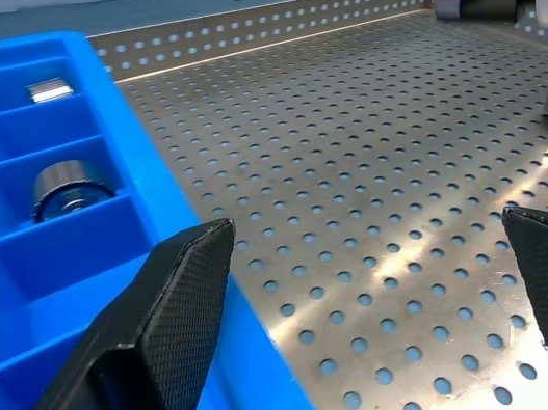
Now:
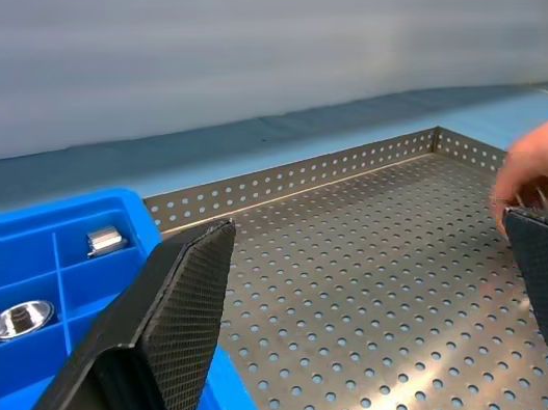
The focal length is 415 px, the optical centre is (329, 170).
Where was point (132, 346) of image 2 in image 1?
on the gripper
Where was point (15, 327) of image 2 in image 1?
out of view
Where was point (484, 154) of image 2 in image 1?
hidden
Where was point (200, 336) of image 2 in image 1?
on the gripper
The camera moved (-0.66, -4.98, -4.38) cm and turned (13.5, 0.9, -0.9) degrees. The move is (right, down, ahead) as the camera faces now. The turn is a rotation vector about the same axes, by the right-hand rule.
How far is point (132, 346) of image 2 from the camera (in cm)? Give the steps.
In image 1: it moves with the camera, so can't triangulate
Depth ≈ 5.9 cm
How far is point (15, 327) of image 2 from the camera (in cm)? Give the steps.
In image 1: out of view, so can't triangulate
Depth ≈ 24.1 cm
